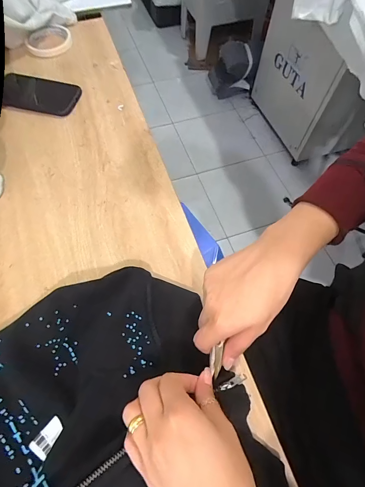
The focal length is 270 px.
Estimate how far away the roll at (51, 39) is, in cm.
57.1
